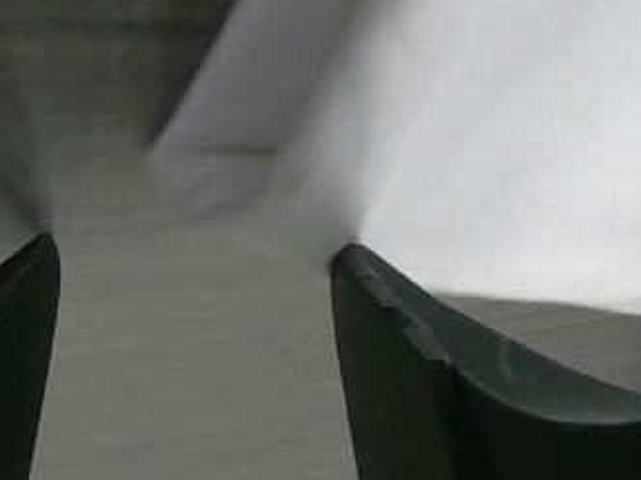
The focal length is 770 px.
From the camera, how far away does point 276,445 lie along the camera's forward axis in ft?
0.788

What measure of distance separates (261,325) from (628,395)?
0.122 metres

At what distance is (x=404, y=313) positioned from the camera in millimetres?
108

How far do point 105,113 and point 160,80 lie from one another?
1.2 cm

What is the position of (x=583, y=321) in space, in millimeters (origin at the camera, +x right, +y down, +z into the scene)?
(85, 26, 267)

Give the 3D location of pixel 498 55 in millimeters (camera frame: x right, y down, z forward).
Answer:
(32, -34, 142)

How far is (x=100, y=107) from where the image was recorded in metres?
0.133

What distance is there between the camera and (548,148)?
0.167 meters

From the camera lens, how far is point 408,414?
0.101 meters

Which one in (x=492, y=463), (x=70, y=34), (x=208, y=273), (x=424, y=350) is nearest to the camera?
(x=492, y=463)

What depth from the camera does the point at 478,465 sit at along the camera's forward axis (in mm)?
78

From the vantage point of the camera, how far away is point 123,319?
17.4cm

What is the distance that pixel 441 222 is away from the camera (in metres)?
0.164

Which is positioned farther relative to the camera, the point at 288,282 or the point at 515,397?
the point at 288,282

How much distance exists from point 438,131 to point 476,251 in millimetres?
38

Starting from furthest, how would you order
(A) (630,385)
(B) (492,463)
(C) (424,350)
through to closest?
1. (A) (630,385)
2. (C) (424,350)
3. (B) (492,463)

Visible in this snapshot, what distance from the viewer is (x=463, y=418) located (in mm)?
82

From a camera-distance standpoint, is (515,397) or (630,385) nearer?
(515,397)

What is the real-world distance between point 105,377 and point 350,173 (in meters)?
0.084

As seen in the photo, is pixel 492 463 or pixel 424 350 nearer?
pixel 492 463

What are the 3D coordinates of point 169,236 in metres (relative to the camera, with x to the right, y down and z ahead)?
(-0.032, -0.001, 0.162)

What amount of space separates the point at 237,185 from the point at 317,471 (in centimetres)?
14.2

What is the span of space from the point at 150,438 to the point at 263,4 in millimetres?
129
